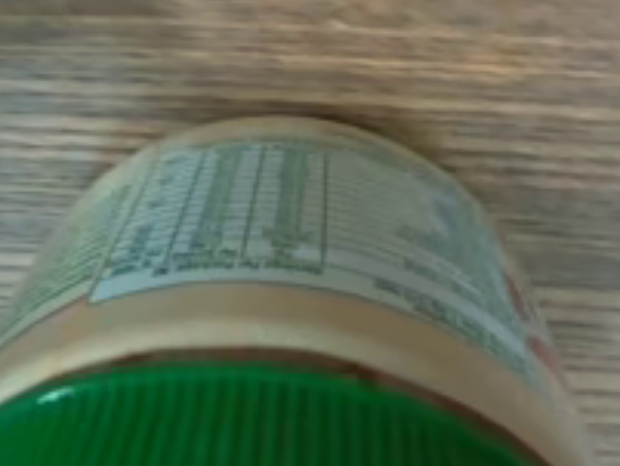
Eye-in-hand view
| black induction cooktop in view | nope |
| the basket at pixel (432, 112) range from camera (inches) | basket not found |
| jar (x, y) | (266, 263) |
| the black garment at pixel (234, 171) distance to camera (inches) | no black garment in this image |
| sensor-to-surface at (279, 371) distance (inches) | 2.8 |
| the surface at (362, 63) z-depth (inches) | 5.0 |
